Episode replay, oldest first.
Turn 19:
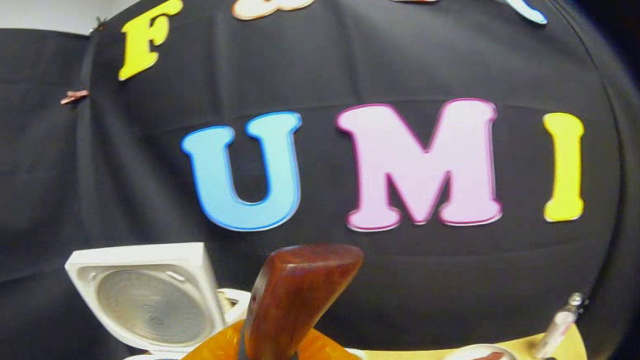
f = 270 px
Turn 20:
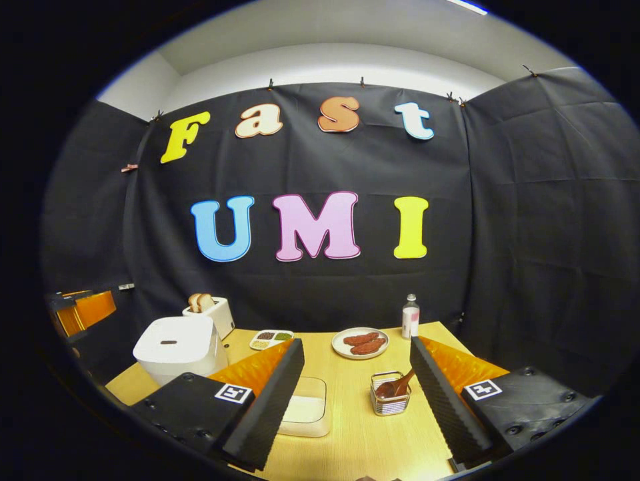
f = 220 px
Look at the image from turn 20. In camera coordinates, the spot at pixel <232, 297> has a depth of 0.890 m.
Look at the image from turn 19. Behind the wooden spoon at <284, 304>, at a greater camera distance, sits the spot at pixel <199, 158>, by 0.537 m.
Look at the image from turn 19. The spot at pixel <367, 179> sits 0.558 m from the camera.
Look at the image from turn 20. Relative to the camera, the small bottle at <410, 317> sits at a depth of 0.642 m.
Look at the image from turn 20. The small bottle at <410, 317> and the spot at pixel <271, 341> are 0.519 m apart.
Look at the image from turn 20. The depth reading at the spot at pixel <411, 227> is 0.876 m.
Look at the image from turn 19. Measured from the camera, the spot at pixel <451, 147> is 0.518 m away.
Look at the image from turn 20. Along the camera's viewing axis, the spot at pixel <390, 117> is 0.853 m out.
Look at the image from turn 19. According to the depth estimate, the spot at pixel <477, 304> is 0.516 m from the camera.
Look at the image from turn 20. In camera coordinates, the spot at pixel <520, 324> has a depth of 0.535 m.
